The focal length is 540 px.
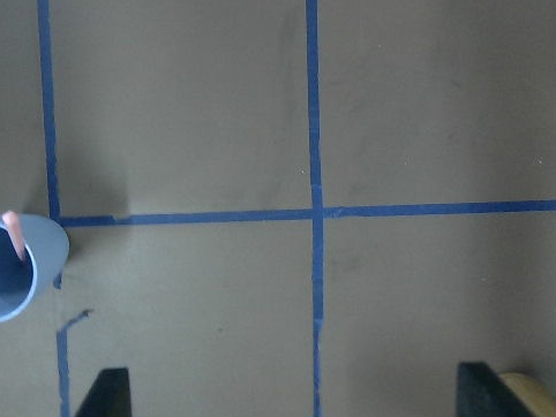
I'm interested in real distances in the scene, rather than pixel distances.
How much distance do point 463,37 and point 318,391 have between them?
357 mm

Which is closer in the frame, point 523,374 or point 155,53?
point 155,53

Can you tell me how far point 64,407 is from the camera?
1.711 feet

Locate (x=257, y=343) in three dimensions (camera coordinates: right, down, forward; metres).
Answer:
(-0.020, 0.129, 0.519)

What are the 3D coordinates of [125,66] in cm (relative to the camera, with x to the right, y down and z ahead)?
(-13.9, -13.0, 47.8)

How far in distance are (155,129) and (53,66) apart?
0.357ft

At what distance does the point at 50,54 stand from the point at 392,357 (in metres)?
0.428

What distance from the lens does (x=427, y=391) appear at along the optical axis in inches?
20.97

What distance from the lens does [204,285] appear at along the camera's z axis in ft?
1.671

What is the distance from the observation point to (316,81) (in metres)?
0.487

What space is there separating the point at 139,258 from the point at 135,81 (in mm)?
166

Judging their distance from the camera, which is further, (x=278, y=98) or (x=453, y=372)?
(x=453, y=372)

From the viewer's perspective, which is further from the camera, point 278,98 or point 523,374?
point 523,374

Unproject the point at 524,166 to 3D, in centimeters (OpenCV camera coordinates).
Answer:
(22.7, -3.9, 50.6)

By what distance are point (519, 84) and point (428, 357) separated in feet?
0.882

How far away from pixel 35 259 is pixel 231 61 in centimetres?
23.8

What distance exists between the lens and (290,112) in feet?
1.607

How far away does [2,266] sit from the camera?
0.471m

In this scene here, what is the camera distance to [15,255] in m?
0.491

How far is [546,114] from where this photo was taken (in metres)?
0.500

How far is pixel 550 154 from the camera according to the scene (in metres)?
0.505
